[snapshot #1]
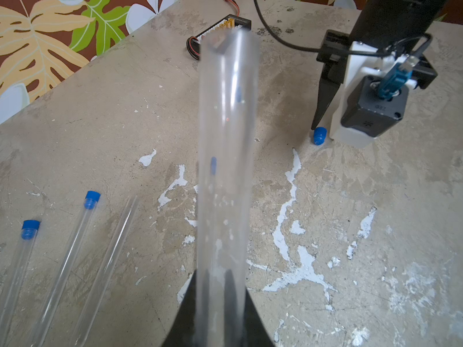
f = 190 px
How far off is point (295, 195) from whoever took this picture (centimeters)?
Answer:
Along the camera's viewing axis, point (295, 195) is 25.1 centimeters out.
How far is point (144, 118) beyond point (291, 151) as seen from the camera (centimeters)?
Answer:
Relative to point (291, 151), point (144, 118) is further back by 4.7 centimeters.
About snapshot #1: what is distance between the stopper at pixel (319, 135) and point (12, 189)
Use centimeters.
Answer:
Measured in 3D, the distance from the stopper at pixel (319, 135) to point (12, 189) is 46.2 centimeters.
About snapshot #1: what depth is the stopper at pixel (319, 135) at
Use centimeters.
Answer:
The depth of the stopper at pixel (319, 135) is 27.9 centimeters.
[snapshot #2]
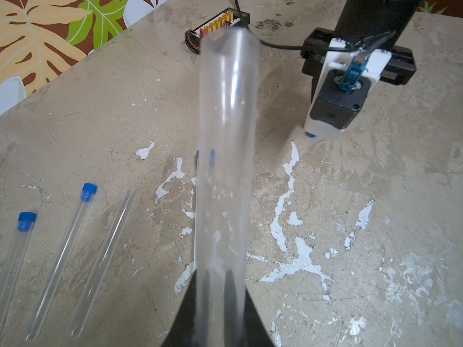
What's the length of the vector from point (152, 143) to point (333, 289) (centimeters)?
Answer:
The straight-line distance between point (152, 143) and point (333, 289) is 28.2 centimeters.
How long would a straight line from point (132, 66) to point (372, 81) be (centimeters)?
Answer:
The real-world distance between point (132, 66) and point (372, 81) is approximately 42.4 centimeters.
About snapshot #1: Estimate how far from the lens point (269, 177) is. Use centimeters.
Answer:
The distance between the camera and point (269, 177) comes out to 26.5 centimeters.
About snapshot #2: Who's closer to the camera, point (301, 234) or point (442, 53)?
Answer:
Weighing point (301, 234) against point (442, 53) for camera distance, the nearer is point (301, 234).
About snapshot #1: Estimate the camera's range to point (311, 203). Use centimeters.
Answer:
From the lens, point (311, 203) is about 24.6 centimeters away.
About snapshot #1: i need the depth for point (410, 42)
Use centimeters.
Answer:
Point (410, 42) has a depth from the camera of 18.3 centimeters.
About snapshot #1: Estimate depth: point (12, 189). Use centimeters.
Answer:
The range from the camera to point (12, 189) is 27.2 centimeters.
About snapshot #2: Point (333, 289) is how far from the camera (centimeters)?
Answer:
The distance from the camera to point (333, 289) is 19.7 centimeters.
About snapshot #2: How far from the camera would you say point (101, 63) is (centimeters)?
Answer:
The z-distance from the camera to point (101, 63) is 41.0 centimeters.
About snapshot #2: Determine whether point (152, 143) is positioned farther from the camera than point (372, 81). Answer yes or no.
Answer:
Yes
